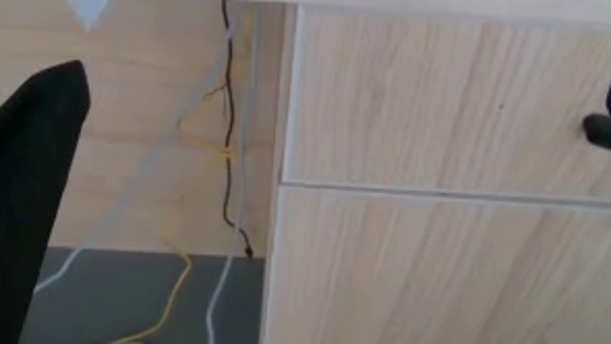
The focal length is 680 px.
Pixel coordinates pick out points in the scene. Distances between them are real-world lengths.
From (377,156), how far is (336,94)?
0.176 ft

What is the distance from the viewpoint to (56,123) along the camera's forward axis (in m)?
0.112

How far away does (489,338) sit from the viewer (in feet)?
1.797

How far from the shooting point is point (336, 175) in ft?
1.336

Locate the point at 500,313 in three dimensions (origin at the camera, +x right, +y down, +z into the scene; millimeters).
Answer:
(145, 105, 521)

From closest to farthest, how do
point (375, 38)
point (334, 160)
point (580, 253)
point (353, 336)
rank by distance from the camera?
point (375, 38)
point (334, 160)
point (580, 253)
point (353, 336)

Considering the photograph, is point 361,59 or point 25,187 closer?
point 25,187

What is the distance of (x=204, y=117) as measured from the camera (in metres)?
0.997

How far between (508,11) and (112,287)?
1046 millimetres

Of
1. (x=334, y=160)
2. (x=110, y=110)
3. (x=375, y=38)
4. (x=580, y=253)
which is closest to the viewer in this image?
(x=375, y=38)

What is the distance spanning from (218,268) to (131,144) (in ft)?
1.031

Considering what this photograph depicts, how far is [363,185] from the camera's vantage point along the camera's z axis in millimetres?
414

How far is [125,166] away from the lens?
1103 millimetres

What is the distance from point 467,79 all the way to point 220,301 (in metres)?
0.934

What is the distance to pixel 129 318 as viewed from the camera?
1196 millimetres

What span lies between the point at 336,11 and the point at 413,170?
0.124 meters

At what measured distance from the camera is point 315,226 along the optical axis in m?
0.445

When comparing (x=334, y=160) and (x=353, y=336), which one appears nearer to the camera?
(x=334, y=160)

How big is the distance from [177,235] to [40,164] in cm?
113.9

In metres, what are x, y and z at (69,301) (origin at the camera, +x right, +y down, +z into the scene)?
(-0.409, 0.223, 1.210)

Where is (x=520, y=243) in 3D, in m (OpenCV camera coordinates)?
(0.141, 0.046, 0.456)

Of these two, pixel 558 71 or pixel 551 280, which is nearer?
pixel 558 71

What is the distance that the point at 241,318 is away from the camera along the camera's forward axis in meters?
1.204
